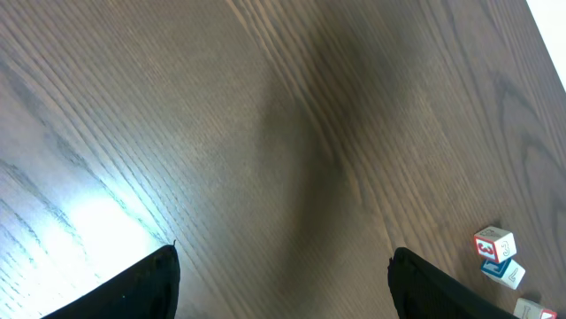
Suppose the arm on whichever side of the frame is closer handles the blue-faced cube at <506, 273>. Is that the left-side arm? No
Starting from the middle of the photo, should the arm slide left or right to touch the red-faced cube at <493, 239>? Right
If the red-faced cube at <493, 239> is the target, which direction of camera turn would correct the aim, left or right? Right
